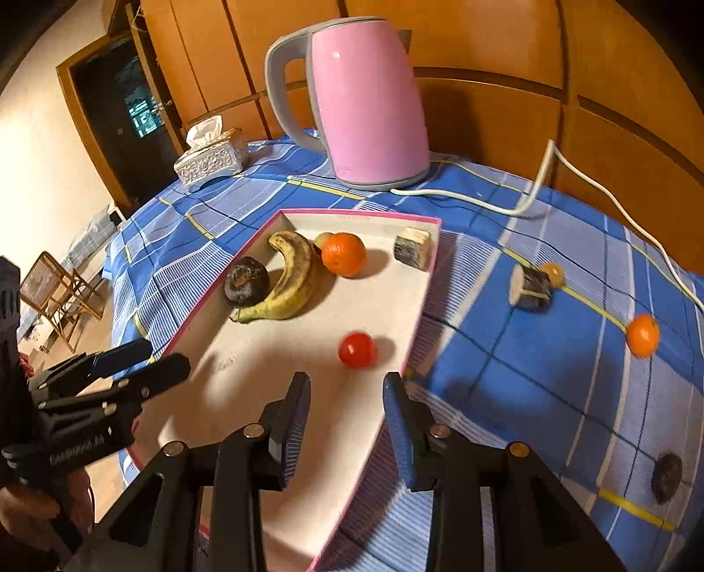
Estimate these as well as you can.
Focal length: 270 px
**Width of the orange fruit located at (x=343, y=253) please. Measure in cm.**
3.8 cm.

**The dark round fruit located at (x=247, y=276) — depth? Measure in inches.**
9.2 in.

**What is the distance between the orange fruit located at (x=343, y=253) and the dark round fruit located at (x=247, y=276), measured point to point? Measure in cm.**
8.9 cm.

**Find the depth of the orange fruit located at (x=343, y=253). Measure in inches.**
8.7 in.

